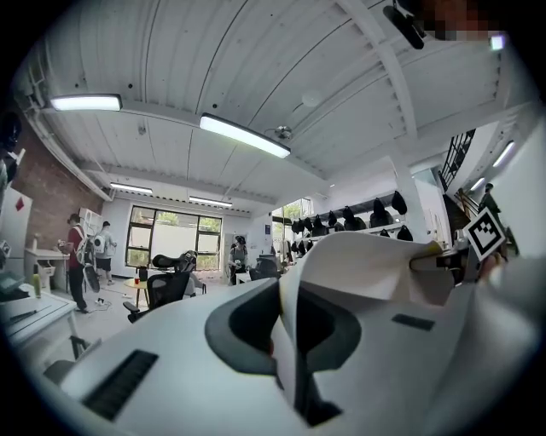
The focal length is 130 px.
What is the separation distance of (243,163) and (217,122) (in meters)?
1.257

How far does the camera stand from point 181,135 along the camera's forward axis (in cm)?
151.3

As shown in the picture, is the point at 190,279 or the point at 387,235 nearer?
the point at 387,235

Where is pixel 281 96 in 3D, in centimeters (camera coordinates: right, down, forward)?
(6.2, -137.0, 115.1)

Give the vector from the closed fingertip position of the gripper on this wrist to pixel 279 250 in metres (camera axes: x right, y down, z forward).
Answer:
(0.163, 1.496, 5.572)

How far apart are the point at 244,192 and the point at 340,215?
8.456 ft

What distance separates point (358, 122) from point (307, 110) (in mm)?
771

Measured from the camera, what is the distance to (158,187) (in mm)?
2834

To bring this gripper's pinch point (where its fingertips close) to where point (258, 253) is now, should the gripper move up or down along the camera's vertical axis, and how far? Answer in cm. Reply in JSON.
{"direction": "down", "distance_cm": 144.2}

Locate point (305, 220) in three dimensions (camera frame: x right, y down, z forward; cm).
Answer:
(55.1, 8.2, 231.0)

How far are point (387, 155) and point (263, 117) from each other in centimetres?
204.6

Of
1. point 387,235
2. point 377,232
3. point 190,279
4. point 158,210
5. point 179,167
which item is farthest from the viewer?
point 158,210

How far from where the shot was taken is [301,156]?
2191 millimetres

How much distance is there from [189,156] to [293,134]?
72.62 inches

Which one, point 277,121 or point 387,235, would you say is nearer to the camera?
point 387,235

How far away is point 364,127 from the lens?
4.740ft

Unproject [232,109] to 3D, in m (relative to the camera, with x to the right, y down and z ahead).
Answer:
(-0.530, -1.322, 1.270)

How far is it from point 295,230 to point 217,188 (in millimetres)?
2203

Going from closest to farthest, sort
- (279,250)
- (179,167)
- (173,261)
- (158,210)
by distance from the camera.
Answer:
(173,261), (179,167), (158,210), (279,250)

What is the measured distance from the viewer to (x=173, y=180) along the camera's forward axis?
8.158 feet

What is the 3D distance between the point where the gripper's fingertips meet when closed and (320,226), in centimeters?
217.8

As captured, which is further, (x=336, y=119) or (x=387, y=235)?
(x=336, y=119)

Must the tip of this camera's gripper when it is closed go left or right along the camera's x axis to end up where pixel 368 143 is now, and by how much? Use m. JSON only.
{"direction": "right", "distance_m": 1.581}

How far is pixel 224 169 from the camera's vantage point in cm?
246.3

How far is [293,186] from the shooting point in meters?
3.300

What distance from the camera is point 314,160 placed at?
2.287m

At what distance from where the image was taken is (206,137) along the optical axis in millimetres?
1644
